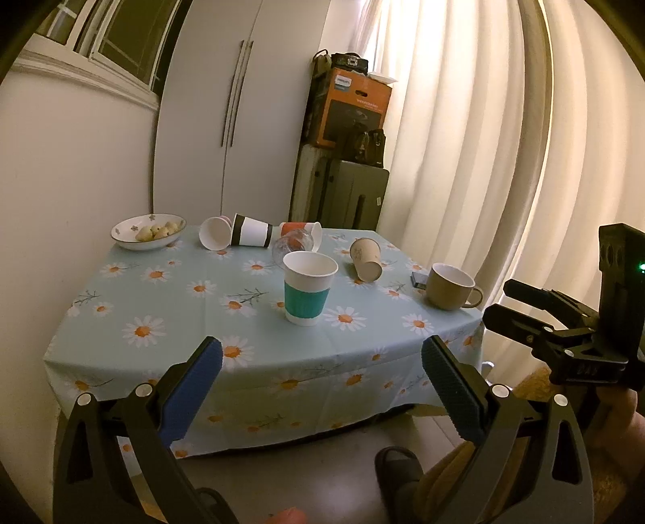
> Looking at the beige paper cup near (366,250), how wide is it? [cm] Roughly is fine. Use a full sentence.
The physical width of the beige paper cup near (366,250) comes out to 5 cm.
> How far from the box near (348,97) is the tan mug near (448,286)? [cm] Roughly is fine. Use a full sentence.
In the real scene, the tan mug near (448,286) and the box near (348,97) are separated by 136 cm, point to point.
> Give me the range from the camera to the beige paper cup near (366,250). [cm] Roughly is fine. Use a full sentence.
The beige paper cup near (366,250) is at a depth of 52 cm.
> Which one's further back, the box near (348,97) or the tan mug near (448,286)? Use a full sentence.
Between the box near (348,97) and the tan mug near (448,286), the one lying at greater depth is the box.
